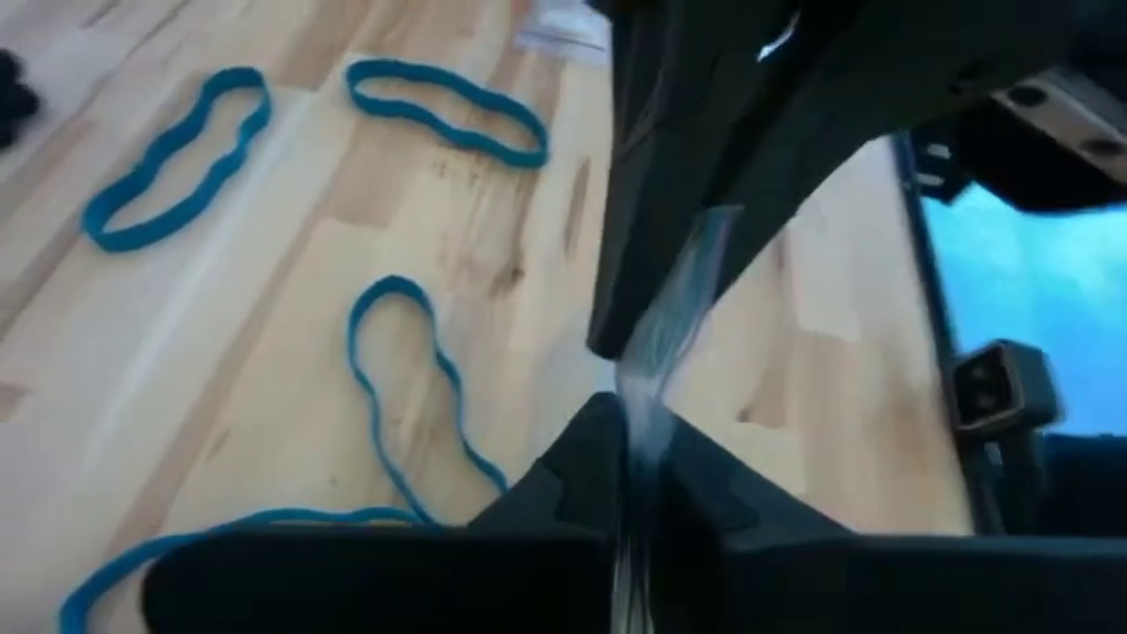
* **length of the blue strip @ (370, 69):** 0.156 metres
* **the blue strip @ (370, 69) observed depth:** 0.420 metres
